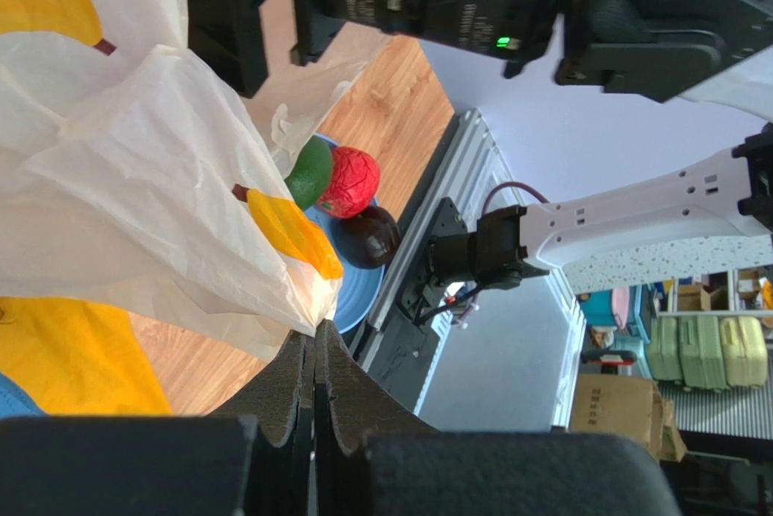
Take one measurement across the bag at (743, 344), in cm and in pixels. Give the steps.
Actual size ≈ 45.0 cm
Edge pixels: (740, 317), (749, 385)
Size in pixels = √((749 − 740)² + (385 − 317)²) = 69 px
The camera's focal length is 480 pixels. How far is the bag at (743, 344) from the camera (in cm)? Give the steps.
Depth = focal length × actual size / size in pixels = 480 × 45.0 / 69 = 313.0 cm
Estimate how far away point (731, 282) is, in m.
3.423
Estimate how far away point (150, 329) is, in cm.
36.4
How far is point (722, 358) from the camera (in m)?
3.161
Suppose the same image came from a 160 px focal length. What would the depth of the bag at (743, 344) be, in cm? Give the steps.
Depth = focal length × actual size / size in pixels = 160 × 45.0 / 69 = 104.3 cm
